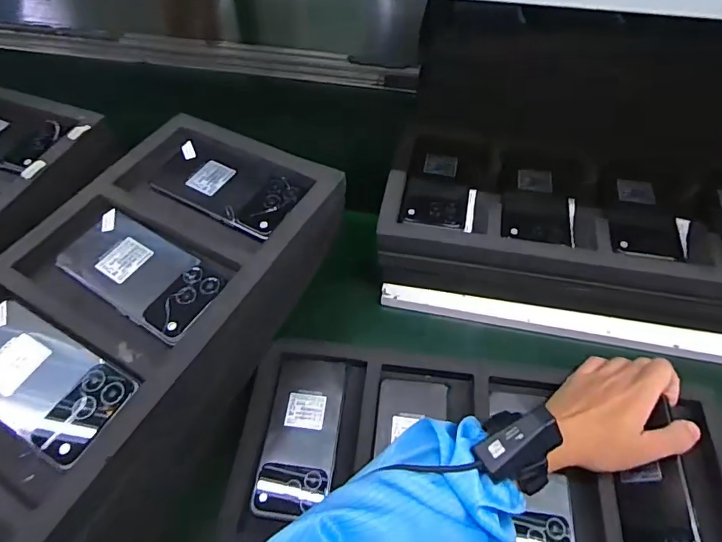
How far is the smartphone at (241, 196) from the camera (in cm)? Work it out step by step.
Edges: (171, 157), (289, 212)
Actual size across the view: about 12.9 cm
Apparent size = sqrt((289 - 171)^2 + (212 - 157)^2) = 130 px
Focal length: about 460 px
Depth = focal length * actual size / apparent size = 460 * 12.9 / 130 = 45.6 cm
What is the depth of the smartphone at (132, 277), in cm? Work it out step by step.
Edges: (84, 233), (203, 311)
Actual size across the view: about 12.6 cm
Apparent size = sqrt((203 - 84)^2 + (311 - 233)^2) = 142 px
Depth = focal length * actual size / apparent size = 460 * 12.6 / 142 = 40.8 cm
